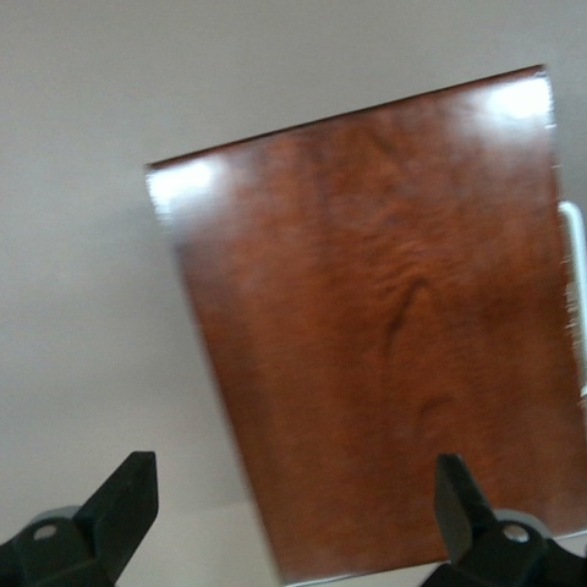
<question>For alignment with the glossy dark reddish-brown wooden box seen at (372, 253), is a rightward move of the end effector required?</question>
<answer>yep</answer>
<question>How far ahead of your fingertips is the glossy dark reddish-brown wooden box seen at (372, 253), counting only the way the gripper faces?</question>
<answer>approx. 161 mm</answer>
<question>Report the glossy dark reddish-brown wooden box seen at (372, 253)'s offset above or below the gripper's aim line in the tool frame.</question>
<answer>79 mm up</answer>
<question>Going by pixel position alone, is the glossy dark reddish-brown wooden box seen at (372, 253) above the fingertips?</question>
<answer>yep</answer>
